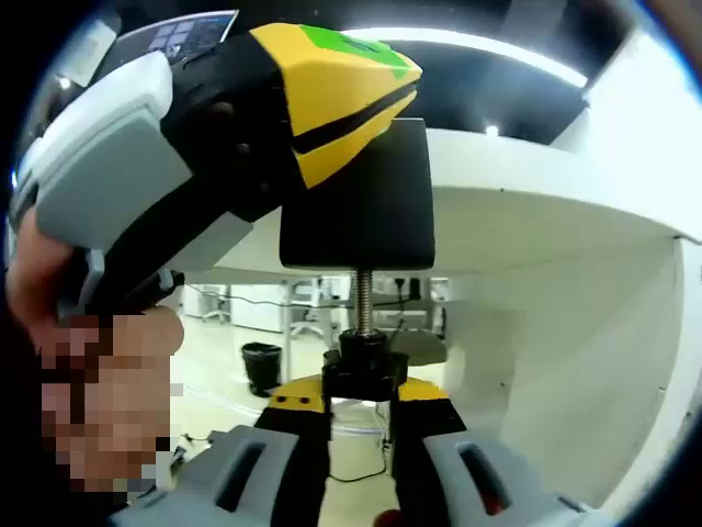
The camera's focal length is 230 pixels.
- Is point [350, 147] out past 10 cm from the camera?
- no
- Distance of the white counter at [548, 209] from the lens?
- 7.8 cm
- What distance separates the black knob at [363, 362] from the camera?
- 8.4 cm
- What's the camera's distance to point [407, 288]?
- 66.1 cm
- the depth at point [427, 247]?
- 6.7 cm
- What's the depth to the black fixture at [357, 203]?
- 6.8 cm
